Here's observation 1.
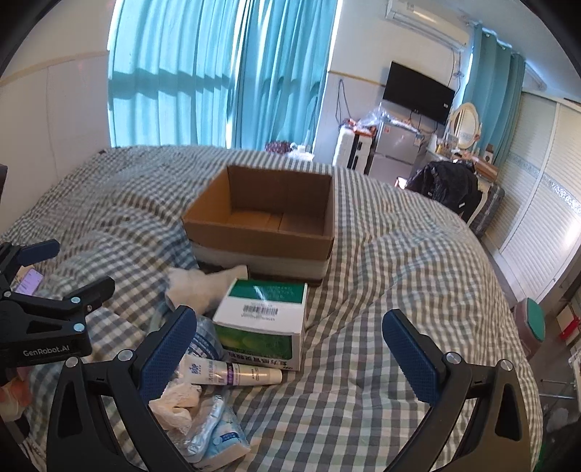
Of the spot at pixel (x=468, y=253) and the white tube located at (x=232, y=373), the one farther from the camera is the spot at pixel (x=468, y=253).
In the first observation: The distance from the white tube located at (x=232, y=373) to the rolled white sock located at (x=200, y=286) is 12.6 centimeters.
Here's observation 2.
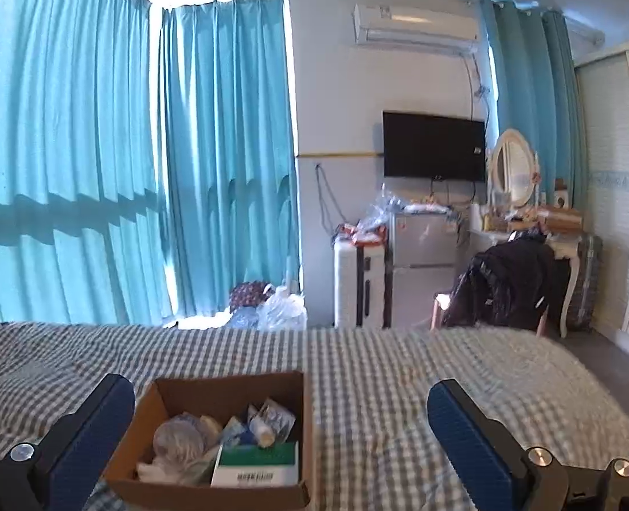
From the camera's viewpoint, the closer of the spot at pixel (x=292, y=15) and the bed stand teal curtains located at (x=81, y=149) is the bed stand teal curtains located at (x=81, y=149).
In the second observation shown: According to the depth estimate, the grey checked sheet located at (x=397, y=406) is 51.5 centimeters from the camera.
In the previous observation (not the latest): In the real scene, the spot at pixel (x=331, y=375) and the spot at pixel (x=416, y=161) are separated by 218.9 centimeters, point to point.
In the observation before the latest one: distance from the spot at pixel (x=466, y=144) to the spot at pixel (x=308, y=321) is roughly 254.1 centimeters
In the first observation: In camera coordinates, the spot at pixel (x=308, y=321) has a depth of 31.1 centimeters.
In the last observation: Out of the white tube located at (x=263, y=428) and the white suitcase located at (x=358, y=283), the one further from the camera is the white suitcase.
